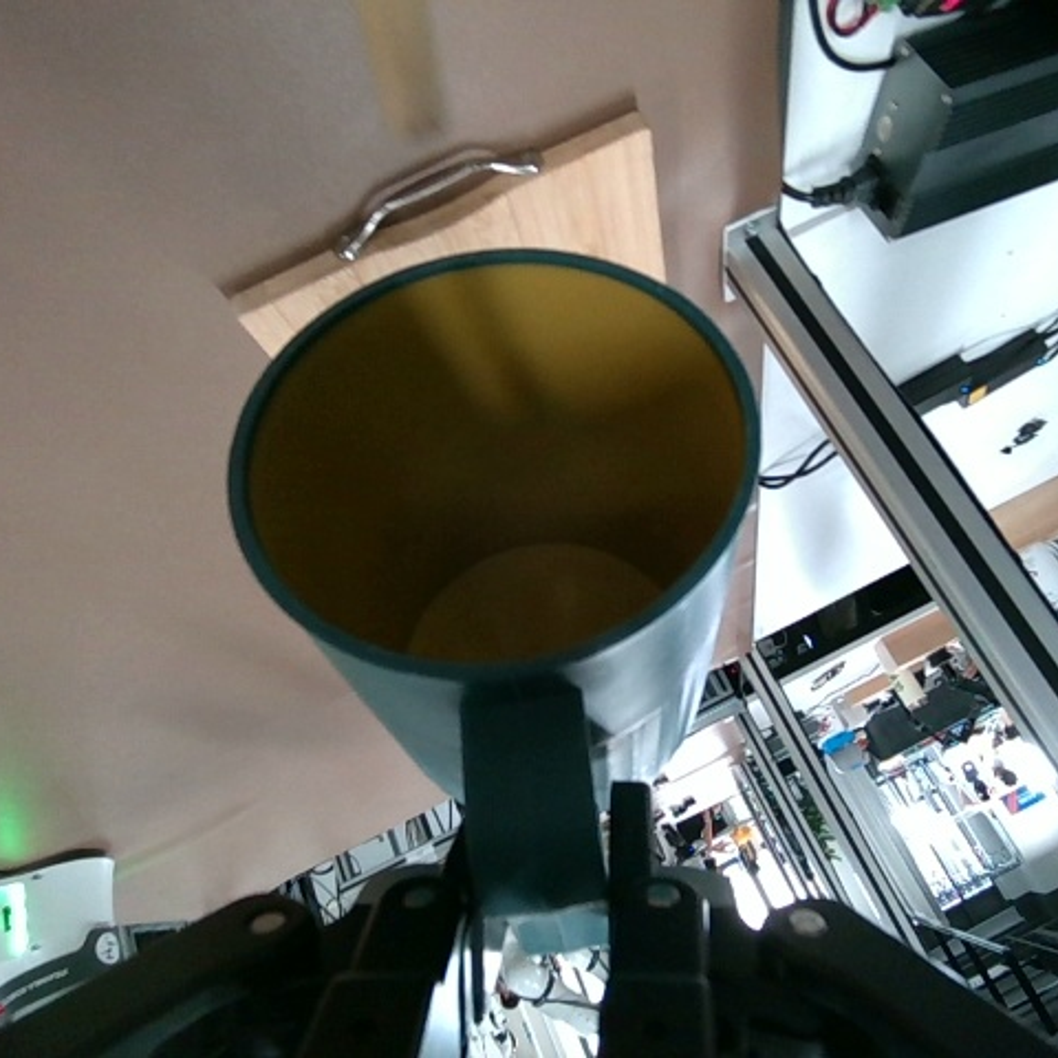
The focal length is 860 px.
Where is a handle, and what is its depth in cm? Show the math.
Pixel: (530, 772)
Endpoints: (465, 822), (598, 808)
Span in pixels = √((598 - 465)² + (822 - 808)²) = 134 px
Physical span ≈ 1.8 cm
Depth = focal length · physical span / span in pixels = 860 · 1.8 / 134 = 11.6 cm
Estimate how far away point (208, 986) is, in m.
0.098
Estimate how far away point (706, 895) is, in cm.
12.3
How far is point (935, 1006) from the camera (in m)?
0.094
